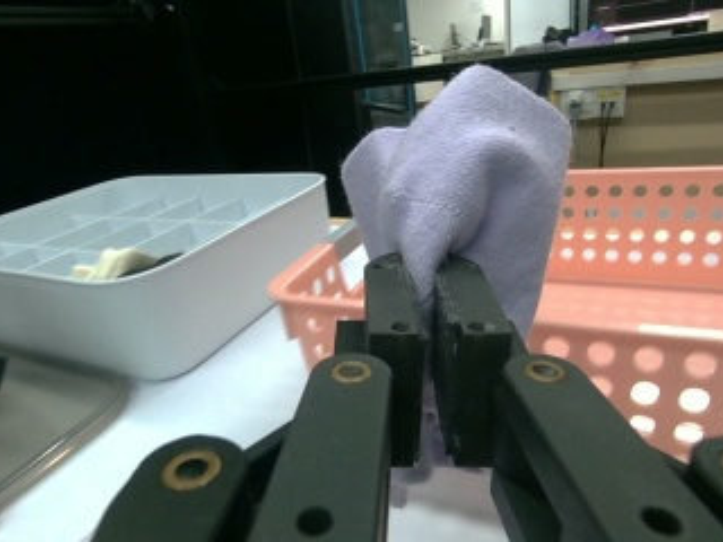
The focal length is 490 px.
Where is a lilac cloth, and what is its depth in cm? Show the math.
Location: (466, 190)
Endpoints: (425, 312), (476, 66)
Apparent size = √((476 - 425)² + (312 - 66)²) = 251 px
Actual size ≈ 5.4 cm
Depth = focal length · actual size / apparent size = 490 · 5.4 / 251 = 10.5 cm
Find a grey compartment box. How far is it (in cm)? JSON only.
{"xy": [159, 328], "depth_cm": 30.4}
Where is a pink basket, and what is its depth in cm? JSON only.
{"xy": [717, 238], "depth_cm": 31.6}
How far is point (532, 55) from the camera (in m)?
1.10
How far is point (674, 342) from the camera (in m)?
0.16
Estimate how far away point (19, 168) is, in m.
1.15
